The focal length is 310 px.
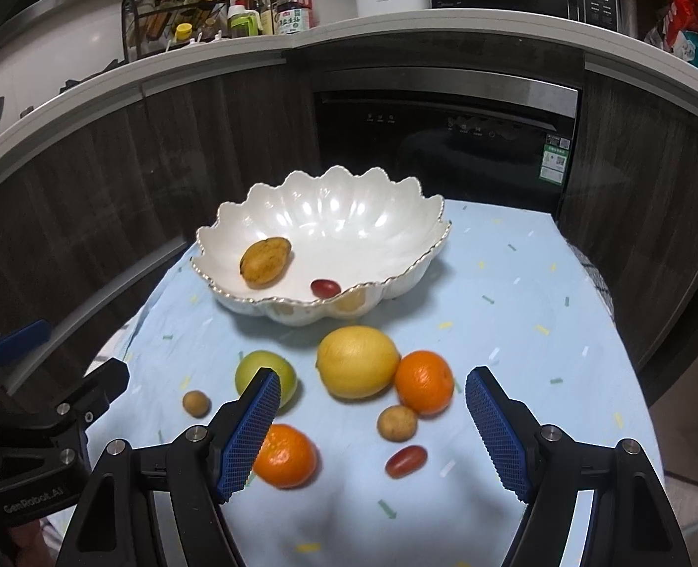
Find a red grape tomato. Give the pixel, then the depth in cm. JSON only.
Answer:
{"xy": [325, 287], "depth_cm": 29.8}

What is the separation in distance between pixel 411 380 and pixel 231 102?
2.114 ft

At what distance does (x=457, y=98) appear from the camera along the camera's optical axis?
0.448 meters

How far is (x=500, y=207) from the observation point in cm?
43.2

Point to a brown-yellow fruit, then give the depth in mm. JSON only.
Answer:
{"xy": [264, 262], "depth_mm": 310}

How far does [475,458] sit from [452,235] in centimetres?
28.9

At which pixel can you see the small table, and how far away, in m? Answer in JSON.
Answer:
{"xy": [541, 294], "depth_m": 0.282}

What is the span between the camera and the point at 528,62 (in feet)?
1.062

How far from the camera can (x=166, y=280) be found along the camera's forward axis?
0.356 metres

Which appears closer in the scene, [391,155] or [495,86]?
[495,86]

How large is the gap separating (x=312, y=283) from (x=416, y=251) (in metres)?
0.117

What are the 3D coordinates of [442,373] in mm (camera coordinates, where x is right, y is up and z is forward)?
(63, -62, 195)

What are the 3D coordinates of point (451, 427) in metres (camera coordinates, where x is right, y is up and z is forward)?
(0.072, -0.104, 0.194)

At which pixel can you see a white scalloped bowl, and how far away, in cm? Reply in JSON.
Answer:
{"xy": [358, 215], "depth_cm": 41.1}

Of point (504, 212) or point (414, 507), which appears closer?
point (414, 507)

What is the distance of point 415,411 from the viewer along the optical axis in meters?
0.195

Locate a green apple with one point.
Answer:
(249, 371)

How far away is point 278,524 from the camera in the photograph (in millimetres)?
148

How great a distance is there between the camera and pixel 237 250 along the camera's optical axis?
1.180 ft

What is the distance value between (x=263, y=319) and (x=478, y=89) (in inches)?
19.18

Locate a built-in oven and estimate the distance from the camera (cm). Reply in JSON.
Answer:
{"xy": [443, 145], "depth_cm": 52.3}

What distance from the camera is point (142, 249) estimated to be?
52.1cm

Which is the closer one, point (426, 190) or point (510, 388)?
point (510, 388)
